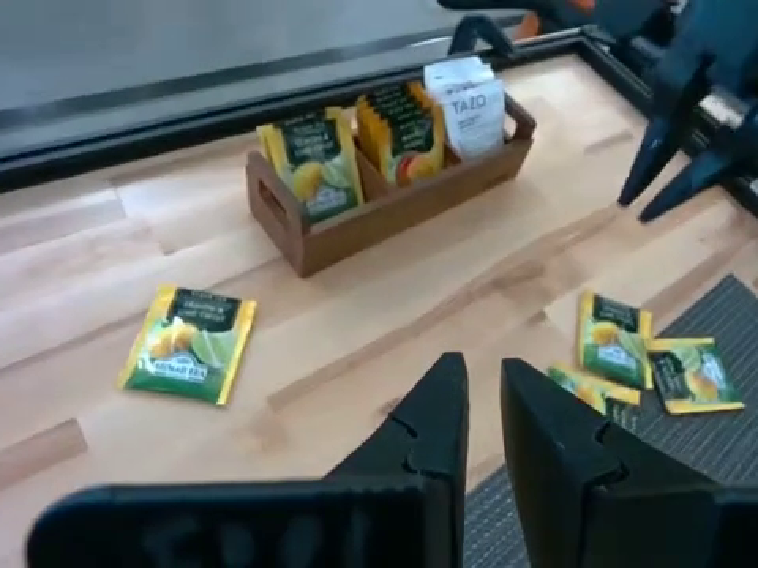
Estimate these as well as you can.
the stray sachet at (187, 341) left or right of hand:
left
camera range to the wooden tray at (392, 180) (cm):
41
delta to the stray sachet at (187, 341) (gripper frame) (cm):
left 18, down 9, forward 20
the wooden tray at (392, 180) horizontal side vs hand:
left
